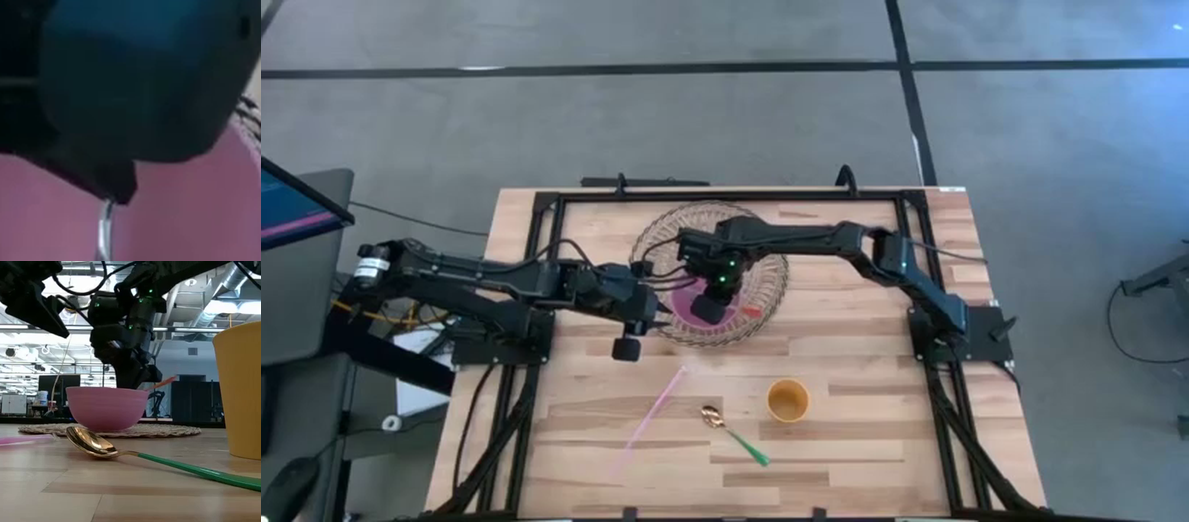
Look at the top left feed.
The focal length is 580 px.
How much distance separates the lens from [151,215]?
278 millimetres

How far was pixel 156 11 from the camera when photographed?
0.456ft

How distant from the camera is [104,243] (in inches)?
11.13

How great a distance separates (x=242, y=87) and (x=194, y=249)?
0.411 feet

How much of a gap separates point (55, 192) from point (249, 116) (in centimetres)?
10.8

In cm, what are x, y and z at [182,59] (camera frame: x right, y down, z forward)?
(1.2, -1.6, 13.2)

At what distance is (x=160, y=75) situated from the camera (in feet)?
0.43

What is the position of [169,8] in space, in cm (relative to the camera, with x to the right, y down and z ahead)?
(1.0, -2.8, 13.8)

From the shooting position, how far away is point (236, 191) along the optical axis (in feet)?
0.75

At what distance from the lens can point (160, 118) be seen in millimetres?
134

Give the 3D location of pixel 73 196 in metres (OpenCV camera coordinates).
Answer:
(-0.026, 0.032, 0.285)

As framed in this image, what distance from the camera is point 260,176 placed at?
21.4 cm

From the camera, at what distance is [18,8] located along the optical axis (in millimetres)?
182

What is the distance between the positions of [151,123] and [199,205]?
0.13 meters

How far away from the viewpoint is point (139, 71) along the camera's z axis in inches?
5.28

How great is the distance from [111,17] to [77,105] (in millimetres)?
22
